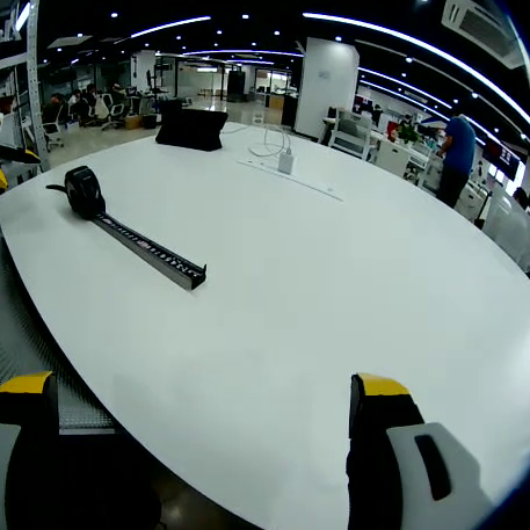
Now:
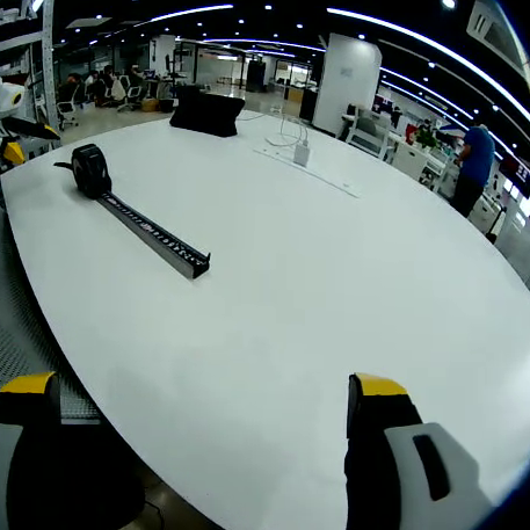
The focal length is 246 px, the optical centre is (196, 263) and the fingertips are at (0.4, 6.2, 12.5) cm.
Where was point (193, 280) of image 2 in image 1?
[192, 291]
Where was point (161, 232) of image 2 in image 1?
[158, 248]
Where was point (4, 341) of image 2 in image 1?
[11, 356]
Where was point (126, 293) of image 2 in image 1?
[128, 308]
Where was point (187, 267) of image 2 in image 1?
[185, 279]
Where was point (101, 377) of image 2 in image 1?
[108, 386]
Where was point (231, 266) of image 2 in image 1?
[226, 276]
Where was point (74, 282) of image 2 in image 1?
[77, 299]
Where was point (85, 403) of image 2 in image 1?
[99, 413]
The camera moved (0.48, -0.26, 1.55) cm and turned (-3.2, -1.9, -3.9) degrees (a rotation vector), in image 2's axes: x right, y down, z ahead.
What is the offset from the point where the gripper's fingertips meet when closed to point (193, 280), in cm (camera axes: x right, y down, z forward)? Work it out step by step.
Same point in image 1: (192, 291)
Lens distortion: small
Without the rotation = (192, 291) rotated by (3.2, 1.9, 3.9) degrees = (199, 277)
Disparity in x = 199 - 193 = 6 px, too small to triangulate
Depth ≈ 27.3 cm
Right of the camera = (x - centre x) * depth / focal length = (193 - 196) * 27.3 / 246 = -0.3 cm
Down from the camera = (y - centre y) * depth / focal length = (280 - 263) * 27.3 / 246 = 1.9 cm
Offset = (right, down, depth) - fingertips = (-0.3, 1.9, 27.3) - (0.4, 6.2, 12.5) = (-0.7, -4.3, 14.8) cm
Is that point where the fingertips would close? no
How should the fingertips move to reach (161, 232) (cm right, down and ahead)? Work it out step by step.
Same point in image 1: (158, 248)
Lens distortion: small
Without the rotation = (158, 248) rotated by (3.2, 1.9, 3.9) degrees = (168, 232)
Disparity in x = 168 - 161 = 7 px, too small to triangulate
Depth ≈ 31.3 cm
Right of the camera = (x - centre x) * depth / focal length = (161 - 196) * 31.3 / 246 = -4.5 cm
Down from the camera = (y - centre y) * depth / focal length = (232 - 263) * 31.3 / 246 = -3.9 cm
Offset = (right, down, depth) - fingertips = (-4.5, -3.9, 31.3) - (0.4, 6.2, 12.5) = (-4.9, -10.1, 18.8) cm
Is that point where the fingertips would close? no
